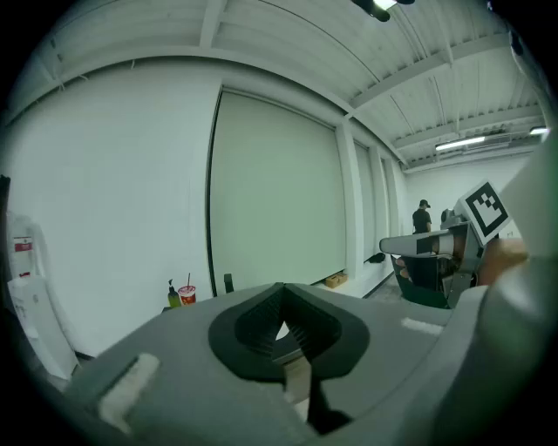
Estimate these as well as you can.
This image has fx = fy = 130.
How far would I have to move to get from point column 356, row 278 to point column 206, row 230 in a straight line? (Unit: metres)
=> 1.7
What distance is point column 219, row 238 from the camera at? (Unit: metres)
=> 0.9
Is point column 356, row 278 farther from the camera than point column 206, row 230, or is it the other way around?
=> point column 356, row 278
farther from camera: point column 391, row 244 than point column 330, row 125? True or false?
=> false
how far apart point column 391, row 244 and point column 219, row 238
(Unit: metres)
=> 0.9
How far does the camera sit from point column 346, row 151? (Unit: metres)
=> 1.5
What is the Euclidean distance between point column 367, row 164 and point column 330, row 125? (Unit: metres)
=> 1.0
